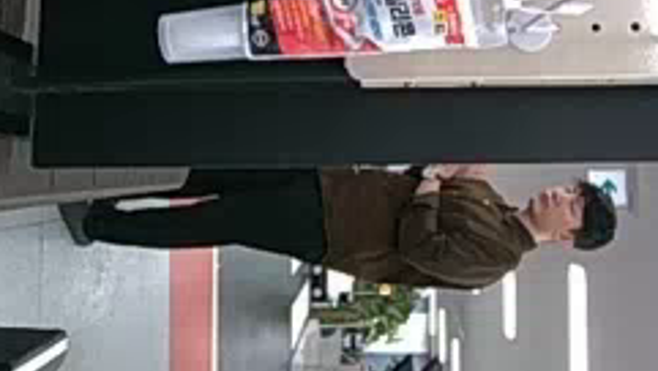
[request] Work out how far pixel column 206, row 102 is from the camera's viewpoint.
a) 17 cm
b) 48 cm
c) 29 cm
d) 80 cm
[reply] b
[request] Is the distance from the camera to pixel column 110, row 115 smaller than the distance from the camera to pixel column 173, row 353?
a) No
b) Yes
[reply] b
[request] Quick one: depth of pixel column 615, row 181?
a) 162 cm
b) 302 cm
[reply] b
